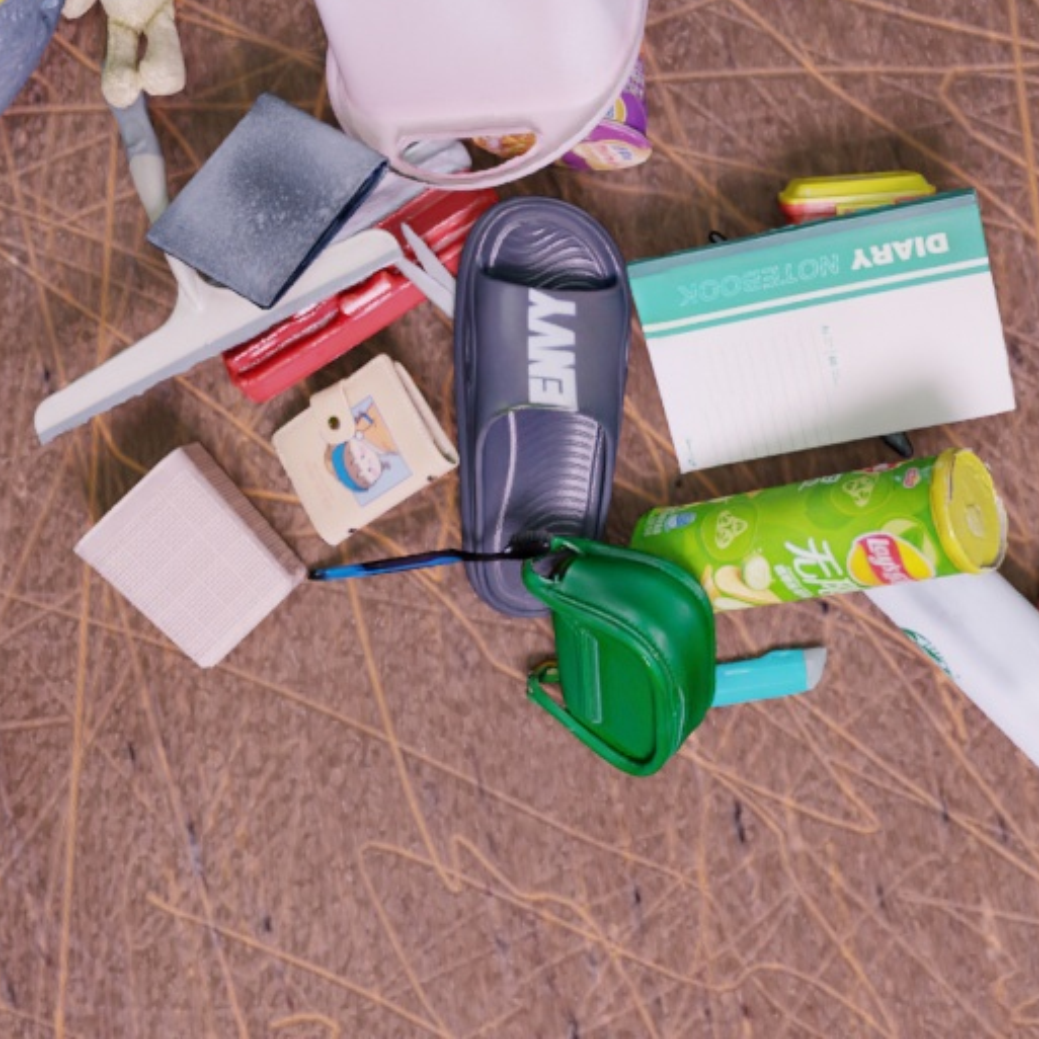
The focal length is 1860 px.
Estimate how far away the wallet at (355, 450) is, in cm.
115.5
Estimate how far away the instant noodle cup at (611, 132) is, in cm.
114.6
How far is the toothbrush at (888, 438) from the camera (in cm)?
116.9
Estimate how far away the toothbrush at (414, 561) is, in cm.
113.5
